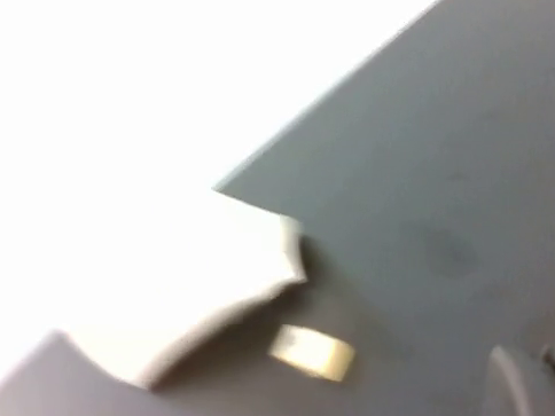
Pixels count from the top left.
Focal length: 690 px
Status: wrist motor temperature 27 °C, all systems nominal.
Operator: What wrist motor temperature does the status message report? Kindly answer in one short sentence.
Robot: The reported wrist motor temperature is 27 °C.
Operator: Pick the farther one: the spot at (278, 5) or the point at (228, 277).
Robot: the spot at (278, 5)
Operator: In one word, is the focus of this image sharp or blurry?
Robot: Blurry
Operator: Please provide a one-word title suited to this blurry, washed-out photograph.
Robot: Glare
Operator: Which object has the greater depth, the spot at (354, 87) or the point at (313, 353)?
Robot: the spot at (354, 87)
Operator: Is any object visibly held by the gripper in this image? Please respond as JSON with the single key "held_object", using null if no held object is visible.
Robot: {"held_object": null}
